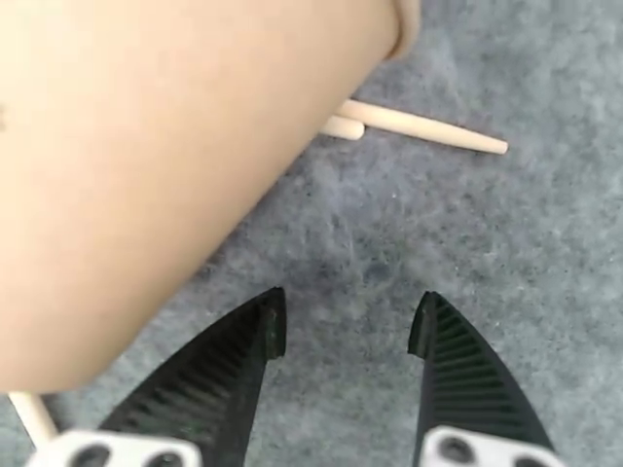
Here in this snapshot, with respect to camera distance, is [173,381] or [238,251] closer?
[173,381]

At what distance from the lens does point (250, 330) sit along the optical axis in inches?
4.13

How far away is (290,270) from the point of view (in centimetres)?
13.4

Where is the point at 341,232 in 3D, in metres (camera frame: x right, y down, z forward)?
(0.011, 0.001, 0.135)

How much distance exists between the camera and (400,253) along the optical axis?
138 mm

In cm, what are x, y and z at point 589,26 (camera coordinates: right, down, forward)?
(8.7, -6.2, 13.5)

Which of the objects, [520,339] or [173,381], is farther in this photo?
[520,339]

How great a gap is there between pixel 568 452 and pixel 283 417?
10.0 cm

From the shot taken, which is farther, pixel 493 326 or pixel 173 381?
pixel 493 326

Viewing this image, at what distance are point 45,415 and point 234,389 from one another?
0.259 feet

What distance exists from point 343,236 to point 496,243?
0.166 feet

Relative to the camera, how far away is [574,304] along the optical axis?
0.487 ft

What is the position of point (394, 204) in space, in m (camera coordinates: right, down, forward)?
(0.027, -0.007, 0.136)

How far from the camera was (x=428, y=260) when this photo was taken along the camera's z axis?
5.49 inches

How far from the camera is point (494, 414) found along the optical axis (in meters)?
0.092

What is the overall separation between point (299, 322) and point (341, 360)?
0.060 feet

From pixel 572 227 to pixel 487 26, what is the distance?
0.069 metres

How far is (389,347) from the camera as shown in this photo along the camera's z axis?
142 millimetres

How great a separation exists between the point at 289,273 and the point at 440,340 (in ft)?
0.154

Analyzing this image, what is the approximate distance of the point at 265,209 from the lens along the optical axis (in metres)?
0.133

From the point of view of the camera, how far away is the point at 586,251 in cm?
14.7
